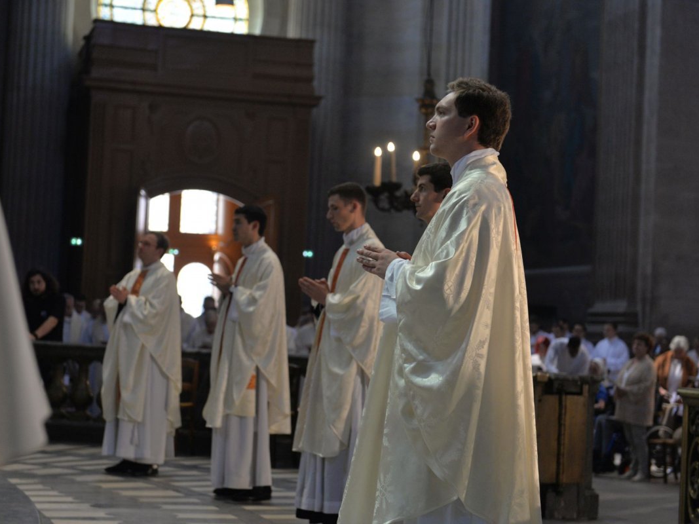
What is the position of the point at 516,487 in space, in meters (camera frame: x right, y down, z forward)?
(0.55, 0.74, 3.54)

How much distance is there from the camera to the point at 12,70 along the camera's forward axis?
57.3 ft

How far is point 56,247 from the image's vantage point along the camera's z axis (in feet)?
57.8

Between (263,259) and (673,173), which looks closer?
(263,259)

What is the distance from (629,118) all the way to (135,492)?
38.1 feet

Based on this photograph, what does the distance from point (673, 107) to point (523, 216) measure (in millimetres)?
7153

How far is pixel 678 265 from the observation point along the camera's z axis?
1665 cm

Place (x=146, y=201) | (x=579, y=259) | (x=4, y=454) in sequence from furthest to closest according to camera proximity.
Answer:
(x=579, y=259), (x=146, y=201), (x=4, y=454)

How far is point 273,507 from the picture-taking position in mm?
7343

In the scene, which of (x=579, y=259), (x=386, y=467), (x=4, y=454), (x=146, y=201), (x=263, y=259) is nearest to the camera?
(x=4, y=454)

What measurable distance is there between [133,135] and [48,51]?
2.23m

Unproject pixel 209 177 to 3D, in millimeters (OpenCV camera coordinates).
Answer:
(-2219, -1332, 17123)

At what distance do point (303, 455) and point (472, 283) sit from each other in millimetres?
3126

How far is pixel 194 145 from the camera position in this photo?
56.2ft

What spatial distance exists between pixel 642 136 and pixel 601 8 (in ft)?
15.0

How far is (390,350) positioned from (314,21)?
1565 cm

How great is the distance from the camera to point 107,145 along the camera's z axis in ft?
54.9

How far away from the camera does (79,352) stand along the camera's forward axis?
11.2 m

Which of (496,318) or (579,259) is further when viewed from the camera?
(579,259)

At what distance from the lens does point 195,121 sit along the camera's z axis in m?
17.1

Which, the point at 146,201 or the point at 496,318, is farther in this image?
the point at 146,201

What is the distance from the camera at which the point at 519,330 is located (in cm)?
371

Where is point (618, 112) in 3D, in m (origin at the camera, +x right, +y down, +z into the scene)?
(4.29, -2.38, 17.30)
